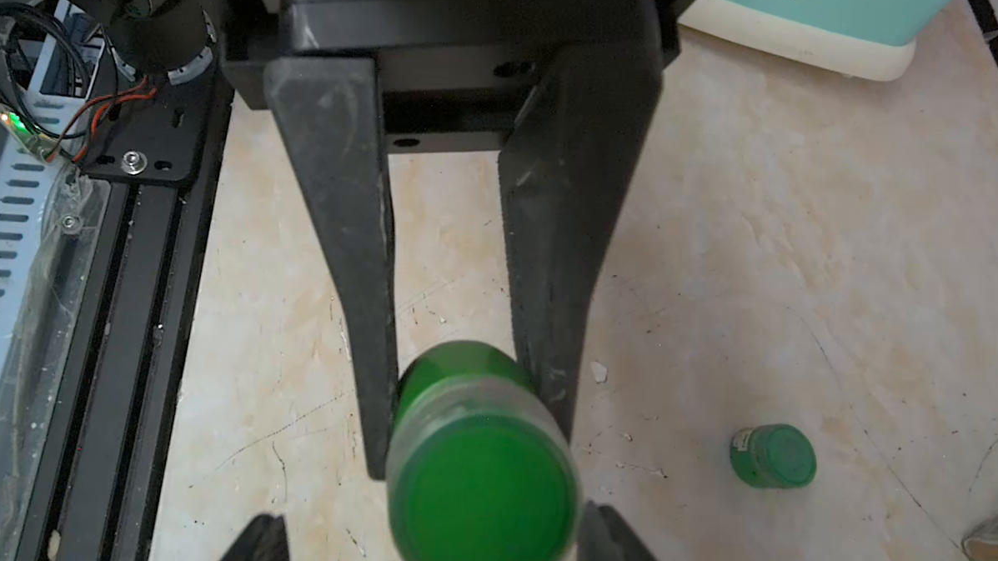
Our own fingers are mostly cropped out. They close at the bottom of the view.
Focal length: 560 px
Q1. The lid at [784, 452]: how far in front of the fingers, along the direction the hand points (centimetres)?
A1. 17.9 centimetres

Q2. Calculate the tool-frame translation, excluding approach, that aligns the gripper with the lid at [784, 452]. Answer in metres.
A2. 0.208 metres to the right, then 0.172 metres down

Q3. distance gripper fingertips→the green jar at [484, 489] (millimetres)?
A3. 14 millimetres

